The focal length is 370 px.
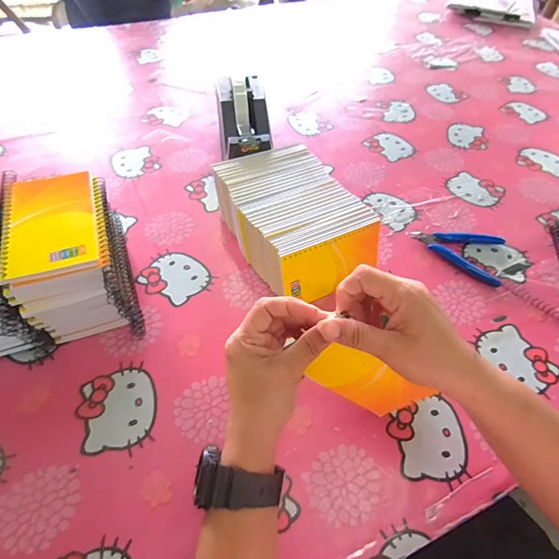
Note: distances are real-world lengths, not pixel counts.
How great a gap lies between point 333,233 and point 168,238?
0.751 feet

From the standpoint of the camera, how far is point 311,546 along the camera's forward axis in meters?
0.31

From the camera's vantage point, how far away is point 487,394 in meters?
0.26

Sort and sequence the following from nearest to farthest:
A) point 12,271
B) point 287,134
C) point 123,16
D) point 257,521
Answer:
point 257,521, point 12,271, point 287,134, point 123,16

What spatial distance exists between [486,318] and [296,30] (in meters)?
0.90

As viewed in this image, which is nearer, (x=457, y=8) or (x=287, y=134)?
(x=287, y=134)

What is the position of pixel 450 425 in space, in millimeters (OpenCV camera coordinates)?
(170, 146, 367)

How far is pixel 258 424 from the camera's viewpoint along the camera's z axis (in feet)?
0.86

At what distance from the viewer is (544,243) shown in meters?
0.52

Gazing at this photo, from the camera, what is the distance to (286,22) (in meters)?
0.98

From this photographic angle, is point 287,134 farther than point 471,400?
Yes

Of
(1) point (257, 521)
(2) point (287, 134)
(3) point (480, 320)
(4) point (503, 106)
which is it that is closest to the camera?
(1) point (257, 521)

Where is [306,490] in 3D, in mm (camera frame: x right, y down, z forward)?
(24, 190, 331)

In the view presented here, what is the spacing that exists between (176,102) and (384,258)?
0.52m

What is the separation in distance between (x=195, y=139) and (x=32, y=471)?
0.53m

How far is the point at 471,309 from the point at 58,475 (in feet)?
1.54

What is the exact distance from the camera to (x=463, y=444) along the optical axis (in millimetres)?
359

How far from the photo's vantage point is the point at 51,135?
659 millimetres

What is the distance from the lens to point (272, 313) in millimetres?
283

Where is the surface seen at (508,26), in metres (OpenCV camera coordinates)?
(0.639, -0.706, 1.031)

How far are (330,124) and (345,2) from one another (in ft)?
2.21

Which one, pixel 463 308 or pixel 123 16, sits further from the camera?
pixel 123 16

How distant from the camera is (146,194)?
56.0 centimetres
